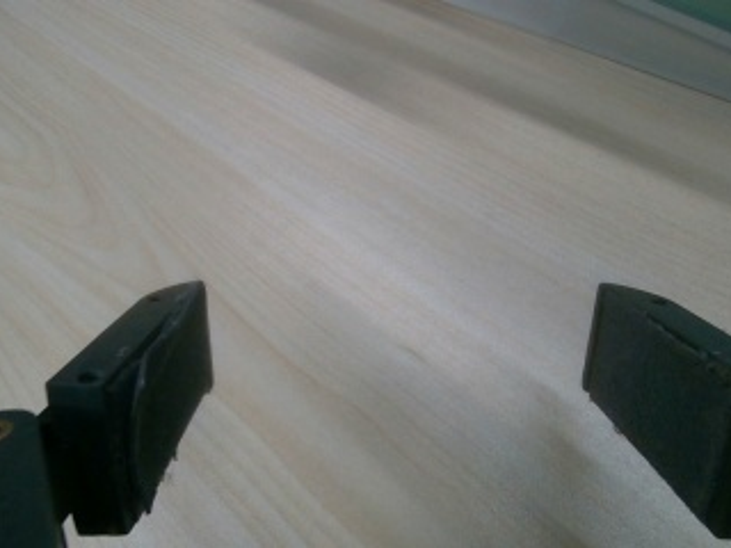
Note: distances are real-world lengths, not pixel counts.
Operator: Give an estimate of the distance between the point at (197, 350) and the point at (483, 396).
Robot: 7.5cm
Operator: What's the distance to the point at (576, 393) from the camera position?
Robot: 12.7cm
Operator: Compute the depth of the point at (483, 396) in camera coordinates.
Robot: 13.0cm
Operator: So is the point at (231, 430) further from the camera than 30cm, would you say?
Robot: No
